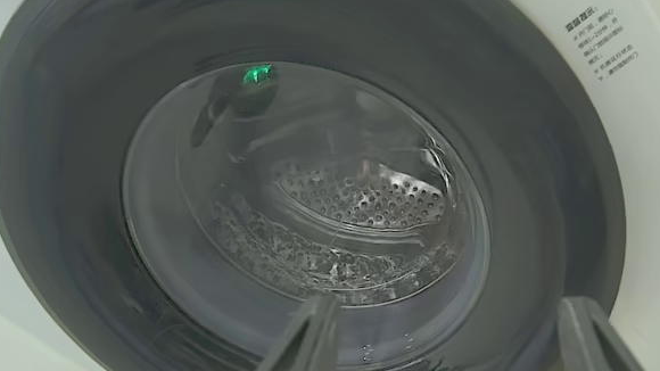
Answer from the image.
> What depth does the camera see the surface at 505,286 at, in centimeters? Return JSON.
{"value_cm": 40.6}
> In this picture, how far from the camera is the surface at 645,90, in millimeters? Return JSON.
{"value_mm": 336}
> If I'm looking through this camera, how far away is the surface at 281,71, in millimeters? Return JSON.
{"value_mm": 393}
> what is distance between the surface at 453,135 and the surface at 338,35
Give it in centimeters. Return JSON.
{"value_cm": 9.5}
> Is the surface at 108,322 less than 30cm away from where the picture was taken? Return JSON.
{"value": false}
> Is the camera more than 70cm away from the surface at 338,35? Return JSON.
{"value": false}
